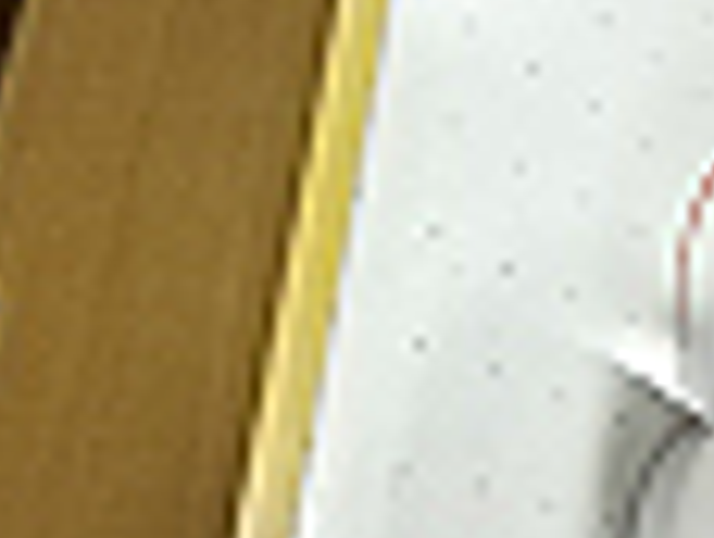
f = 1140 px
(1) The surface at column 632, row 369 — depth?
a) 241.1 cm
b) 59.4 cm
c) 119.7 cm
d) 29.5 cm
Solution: d)
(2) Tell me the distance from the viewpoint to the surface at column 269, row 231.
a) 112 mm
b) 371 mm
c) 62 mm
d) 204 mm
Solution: d)
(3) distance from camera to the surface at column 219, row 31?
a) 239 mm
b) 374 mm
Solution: a)
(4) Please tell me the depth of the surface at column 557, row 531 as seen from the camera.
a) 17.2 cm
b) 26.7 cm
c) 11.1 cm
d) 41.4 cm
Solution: b)
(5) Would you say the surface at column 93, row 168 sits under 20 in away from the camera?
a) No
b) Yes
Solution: b)
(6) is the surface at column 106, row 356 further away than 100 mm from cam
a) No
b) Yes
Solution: b)
